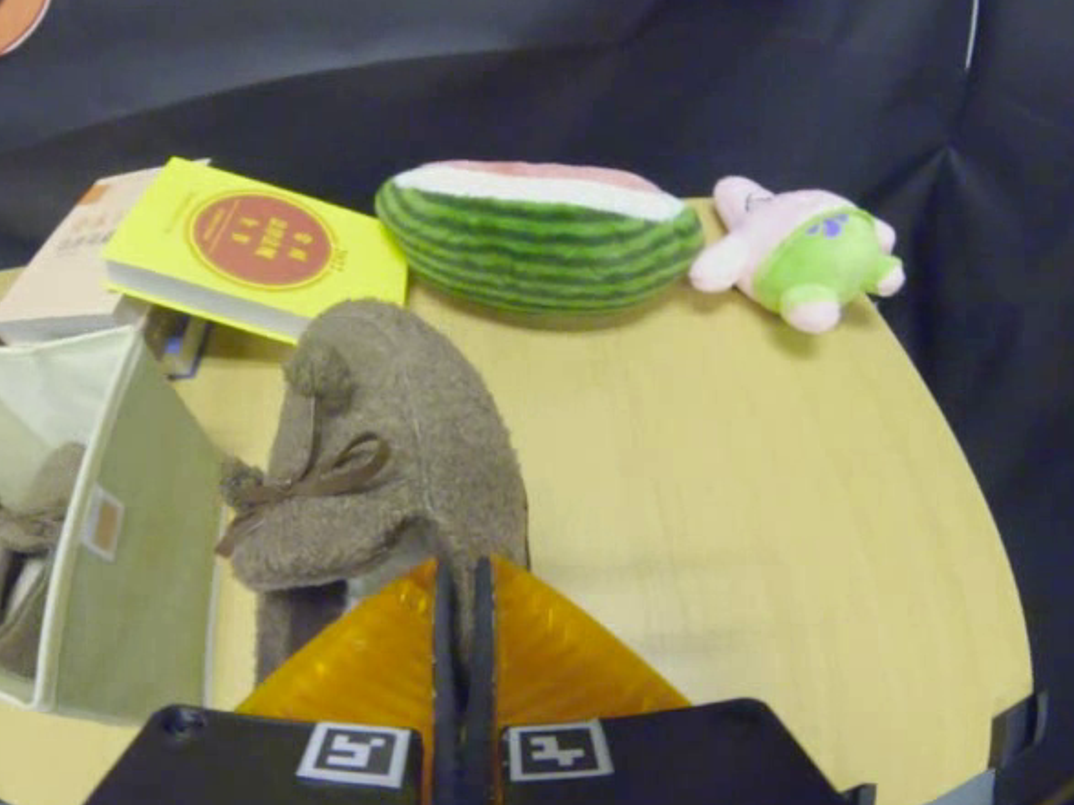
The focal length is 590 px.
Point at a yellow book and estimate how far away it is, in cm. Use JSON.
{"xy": [231, 249], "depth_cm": 48.1}
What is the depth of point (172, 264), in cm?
44.1
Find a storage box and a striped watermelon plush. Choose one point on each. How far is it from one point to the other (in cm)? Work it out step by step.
Storage box: at (11, 401), depth ≈ 37.4 cm
Striped watermelon plush: at (549, 240), depth ≈ 44.9 cm
Offset in the image plane ≈ 45.7 cm
Depth offset = 44.9 - 37.4 = 7.5 cm
Total distance = √(offset in the image plane² + depth offset²) = √(45.7² + 7.5²) = 46.3 cm
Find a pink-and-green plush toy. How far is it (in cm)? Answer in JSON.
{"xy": [800, 249], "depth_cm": 42.6}
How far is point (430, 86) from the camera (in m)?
0.636
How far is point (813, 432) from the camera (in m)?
0.415
